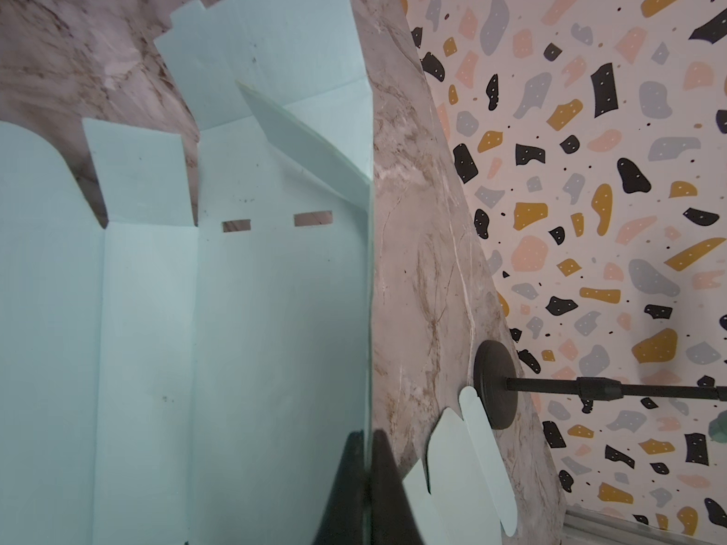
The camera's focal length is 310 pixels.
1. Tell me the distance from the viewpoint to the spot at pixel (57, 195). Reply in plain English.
The spot at pixel (57, 195) sits about 14.7 cm away.
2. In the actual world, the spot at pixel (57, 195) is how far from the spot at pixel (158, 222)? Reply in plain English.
Looks like 4.1 cm.
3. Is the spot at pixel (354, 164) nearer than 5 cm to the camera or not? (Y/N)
N
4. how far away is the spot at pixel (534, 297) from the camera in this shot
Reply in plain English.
Its depth is about 52.6 cm.
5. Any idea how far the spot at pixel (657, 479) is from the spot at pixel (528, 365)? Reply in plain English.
About 24.6 cm.
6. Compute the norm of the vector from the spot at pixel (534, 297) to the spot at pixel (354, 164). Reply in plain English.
51.0 cm or so.
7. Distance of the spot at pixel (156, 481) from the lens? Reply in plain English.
Its depth is about 14.8 cm.
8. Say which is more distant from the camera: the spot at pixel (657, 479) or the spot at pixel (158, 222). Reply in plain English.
That would be the spot at pixel (657, 479).
